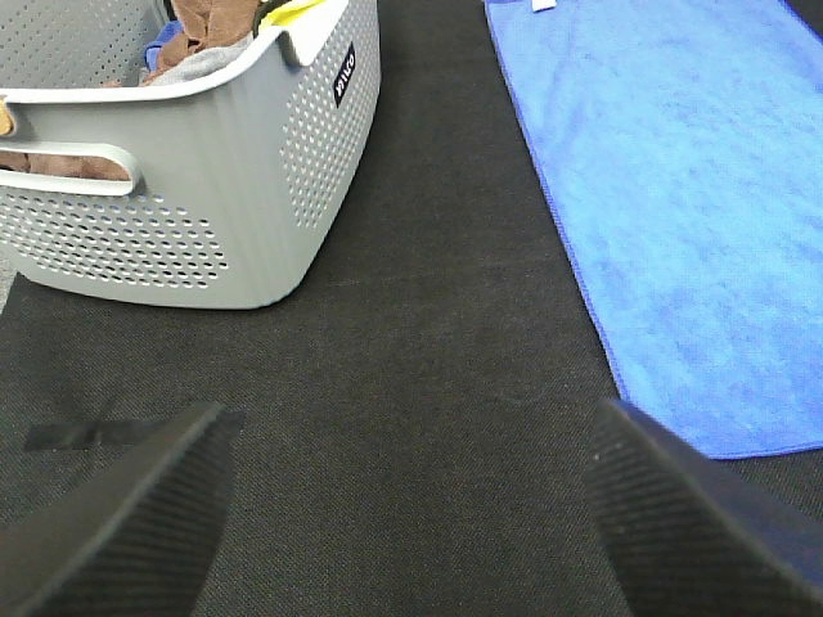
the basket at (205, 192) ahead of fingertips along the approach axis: 268 millimetres.
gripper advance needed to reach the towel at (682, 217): 380 millimetres.
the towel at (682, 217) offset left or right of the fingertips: Right by 219 millimetres.
